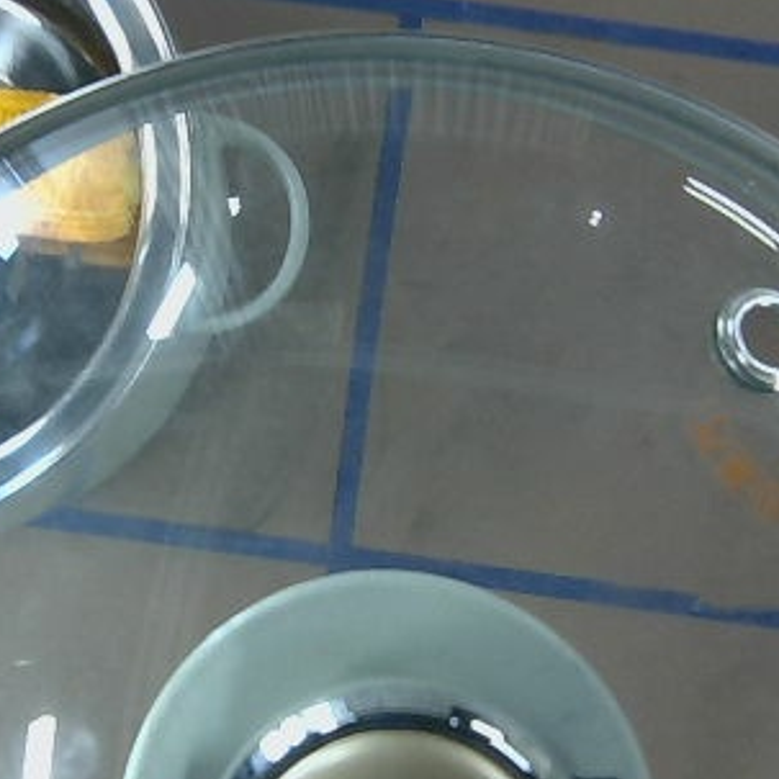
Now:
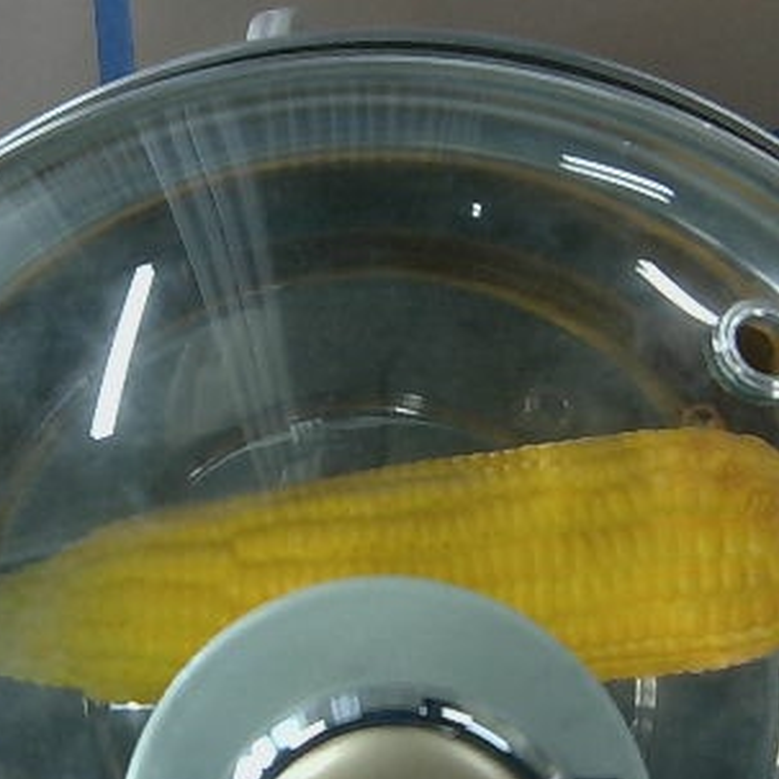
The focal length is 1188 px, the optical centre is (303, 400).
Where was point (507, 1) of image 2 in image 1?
out of view
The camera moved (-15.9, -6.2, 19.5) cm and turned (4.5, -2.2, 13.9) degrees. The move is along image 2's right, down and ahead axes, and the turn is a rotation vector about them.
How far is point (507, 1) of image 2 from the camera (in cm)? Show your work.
Same point in image 1: out of view, so can't triangulate
Estimated depth: about 33.2 cm
